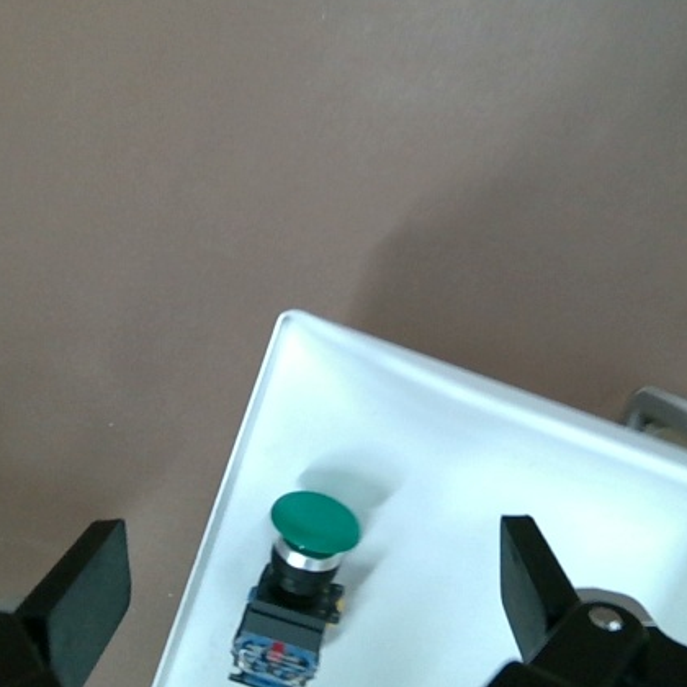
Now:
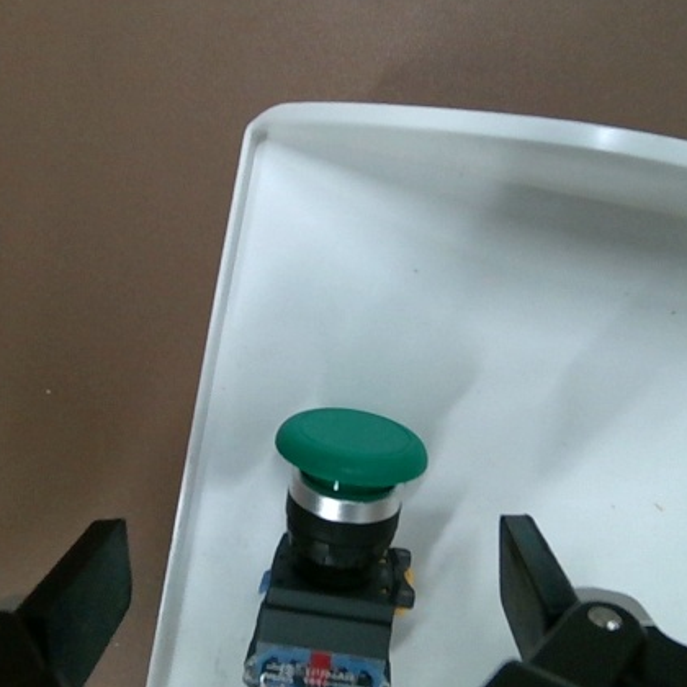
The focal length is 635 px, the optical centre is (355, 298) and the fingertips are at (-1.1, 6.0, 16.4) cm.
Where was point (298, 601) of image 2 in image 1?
[270, 609]
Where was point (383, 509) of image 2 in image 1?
[328, 564]
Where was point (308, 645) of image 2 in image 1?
[272, 636]
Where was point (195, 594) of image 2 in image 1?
[206, 591]
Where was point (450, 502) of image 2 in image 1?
[374, 560]
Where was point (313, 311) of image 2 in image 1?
[306, 429]
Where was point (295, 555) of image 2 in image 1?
[272, 581]
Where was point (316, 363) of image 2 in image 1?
[303, 462]
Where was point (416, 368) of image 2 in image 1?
[365, 474]
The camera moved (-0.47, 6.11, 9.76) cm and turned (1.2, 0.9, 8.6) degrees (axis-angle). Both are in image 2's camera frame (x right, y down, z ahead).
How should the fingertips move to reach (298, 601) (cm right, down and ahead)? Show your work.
Same point in image 1: (270, 609)
Lens distortion: small, but the shift is too small to rely on once the turn is undone
Depth by eye ≈ 15.1 cm
Right of the camera = (x - centre x) * depth / focal length = (298 - 355) * 15.1 / 635 = -1.4 cm
Down from the camera = (y - centre y) * depth / focal length = (601 - 298) * 15.1 / 635 = 7.2 cm
Offset = (right, down, depth) - fingertips = (-1.4, 7.2, 15.1) - (-1.1, 6.0, 16.4) = (-0.3, 1.2, -1.3) cm
Would closing now pinch that exact spot? maybe
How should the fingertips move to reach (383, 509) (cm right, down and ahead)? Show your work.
Same point in image 1: (328, 564)
Lens distortion: small
With the camera's turn undone = (328, 564) rotated by (-1.2, -0.9, -8.6) degrees = (359, 582)
Disparity in y = 582 - 509 = 73 px
Pixels from centre = 582 - 298 = 284 px
Depth = (focal length * move down - pixels from centre * move ahead) / disparity = (635 * 6.11 - 284 * 9.76) / 73 = (3879.85 - 2771.84) / 73 = 1108.01 / 73 = 15.2 cm
Right of the camera = (x - centre x) * depth / focal length = (383 - 355) * 15.2 / 635 = 0.7 cm
Down from the camera = (y - centre y) * depth / focal length = (509 - 298) * 15.2 / 635 = 5.1 cm
Offset = (right, down, depth) - fingertips = (0.7, 5.1, 15.2) - (-1.1, 6.0, 16.4) = (1.8, -0.9, -1.2) cm
Would closing now pinch that exact spot? maybe
